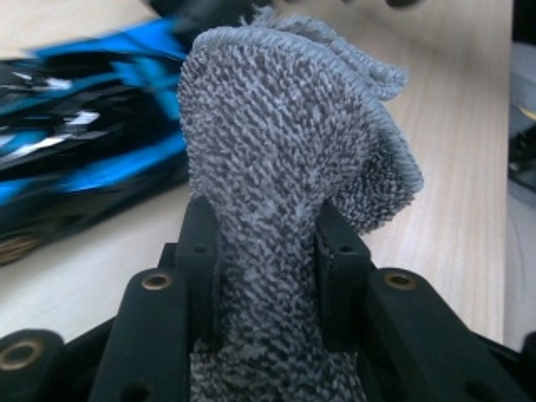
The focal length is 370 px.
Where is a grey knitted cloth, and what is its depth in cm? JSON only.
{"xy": [295, 141], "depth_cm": 8.0}
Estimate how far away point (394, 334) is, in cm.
5.6
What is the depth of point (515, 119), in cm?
116.3
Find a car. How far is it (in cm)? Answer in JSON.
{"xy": [22, 144], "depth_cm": 11.5}
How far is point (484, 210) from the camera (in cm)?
18.7
